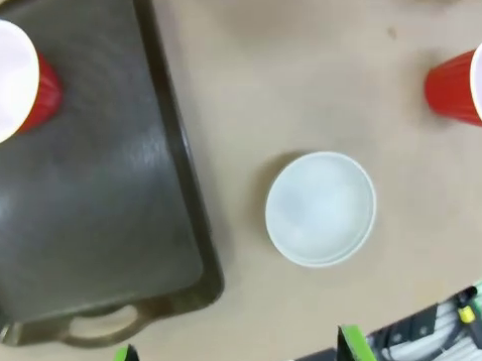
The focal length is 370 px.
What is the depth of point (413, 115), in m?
0.374
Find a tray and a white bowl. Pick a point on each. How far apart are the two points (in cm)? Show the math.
Tray: at (76, 219), depth ≈ 35.9 cm
White bowl: at (320, 204), depth ≈ 38.0 cm
Gap in the image plane ≈ 25.6 cm
Depth gap = 38.0 - 35.9 = 2.1 cm
Total distance = sqrt(gap in the image plane^2 + depth gap^2) = sqrt(25.6^2 + 2.1^2) = 25.7 cm
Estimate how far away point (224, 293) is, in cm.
39.3
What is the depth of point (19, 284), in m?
0.367
